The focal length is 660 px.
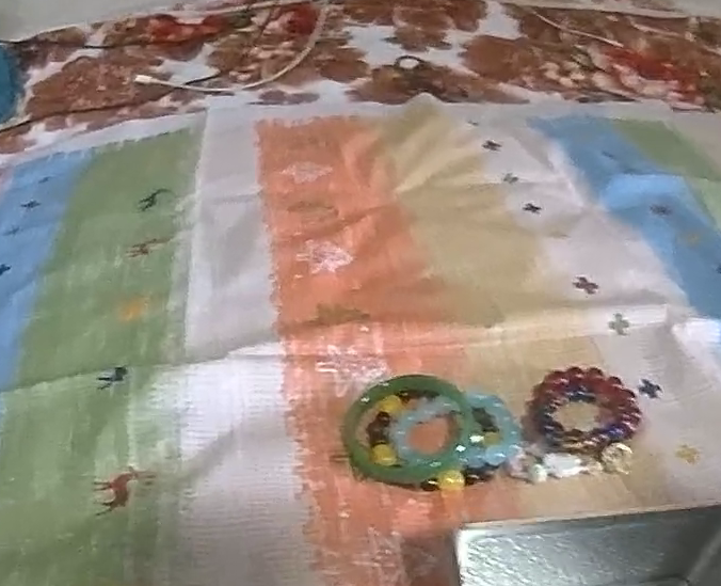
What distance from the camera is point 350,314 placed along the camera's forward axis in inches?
17.67

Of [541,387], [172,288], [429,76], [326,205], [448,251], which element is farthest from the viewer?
[429,76]

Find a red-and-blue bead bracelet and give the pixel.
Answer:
(582, 410)

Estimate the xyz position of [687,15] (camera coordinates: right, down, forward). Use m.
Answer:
(0.572, -0.533, 1.009)

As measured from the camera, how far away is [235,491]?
32.3 cm

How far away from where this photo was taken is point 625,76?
87.2 cm

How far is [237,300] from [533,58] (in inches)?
25.11

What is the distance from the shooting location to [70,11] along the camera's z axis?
0.94 meters

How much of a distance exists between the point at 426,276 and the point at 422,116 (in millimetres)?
282

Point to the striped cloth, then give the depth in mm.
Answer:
(94, 401), 364 mm

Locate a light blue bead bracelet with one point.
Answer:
[500, 420]

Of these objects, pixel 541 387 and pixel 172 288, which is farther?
pixel 172 288

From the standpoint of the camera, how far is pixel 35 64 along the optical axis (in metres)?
0.85

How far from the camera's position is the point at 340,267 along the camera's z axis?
0.49 m

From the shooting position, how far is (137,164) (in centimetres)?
62.9

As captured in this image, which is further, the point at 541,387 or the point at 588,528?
the point at 541,387

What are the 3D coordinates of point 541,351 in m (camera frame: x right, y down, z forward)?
(0.118, 0.036, 0.418)

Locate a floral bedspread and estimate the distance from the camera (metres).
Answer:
(455, 49), 0.875 metres

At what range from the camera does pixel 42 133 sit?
2.393ft

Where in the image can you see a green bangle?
(388, 422)

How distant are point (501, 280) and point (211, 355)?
21.6 cm

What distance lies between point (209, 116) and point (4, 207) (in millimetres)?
247
